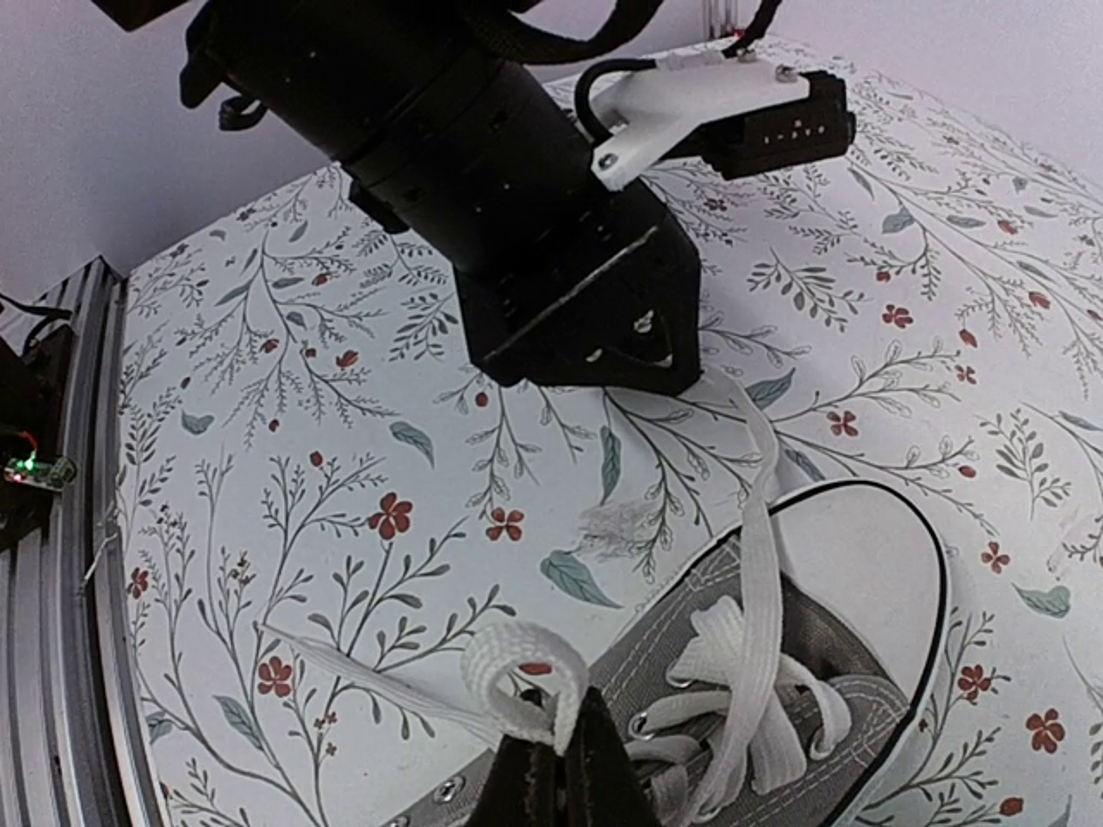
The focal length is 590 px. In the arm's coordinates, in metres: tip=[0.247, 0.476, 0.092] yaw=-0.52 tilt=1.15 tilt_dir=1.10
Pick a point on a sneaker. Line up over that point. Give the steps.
Sneaker: at (760, 698)
Where the gripper would land: (594, 759)
Offset right in the image ≈ 0.038 m
Offset up in the image ≈ 0.002 m
Image right, in the arm's axes = (cos(yaw), sin(yaw)) = (cos(-0.52), sin(-0.52)) = (0.868, -0.497)
Image up, in the arm's axes = (-sin(yaw), cos(yaw)) = (0.497, 0.868)
Move = offset right × image right + offset up × image up = 0.038 × (0.868, -0.497) + 0.002 × (0.497, 0.868) = (0.034, -0.017) m
Target = tip + move = (0.247, 0.476) + (0.034, -0.017) = (0.281, 0.459) m
Length of the move = √(0.034² + (-0.017)²) = 0.038 m
Lined up to begin with (within 0.02 m)? 0.038 ≥ 0.02, so no
